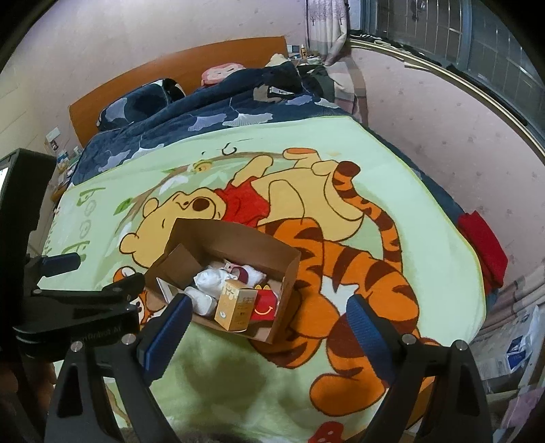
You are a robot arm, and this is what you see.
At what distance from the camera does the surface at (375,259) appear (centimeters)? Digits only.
47.4

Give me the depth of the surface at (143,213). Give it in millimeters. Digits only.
596

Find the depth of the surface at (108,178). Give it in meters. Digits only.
0.761

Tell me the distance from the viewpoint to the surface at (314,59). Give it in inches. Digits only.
49.6

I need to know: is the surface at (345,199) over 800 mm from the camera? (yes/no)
No.

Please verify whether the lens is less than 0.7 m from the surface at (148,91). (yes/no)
No.

